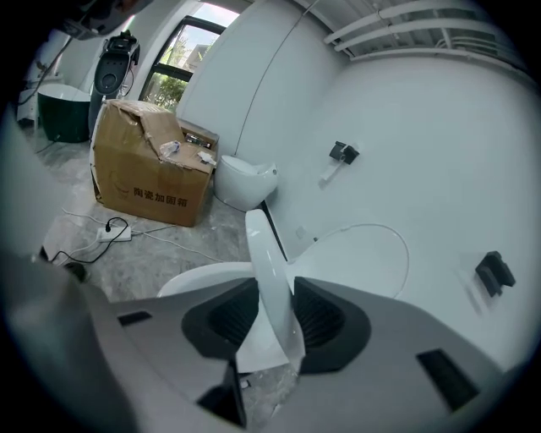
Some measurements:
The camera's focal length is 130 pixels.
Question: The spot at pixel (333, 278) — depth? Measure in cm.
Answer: About 41.7 cm

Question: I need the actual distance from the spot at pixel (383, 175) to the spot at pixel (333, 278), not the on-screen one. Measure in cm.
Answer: About 67.5 cm

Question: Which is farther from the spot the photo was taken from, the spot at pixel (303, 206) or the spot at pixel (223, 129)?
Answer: The spot at pixel (223, 129)

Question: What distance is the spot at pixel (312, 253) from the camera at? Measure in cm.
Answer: About 51.0 cm

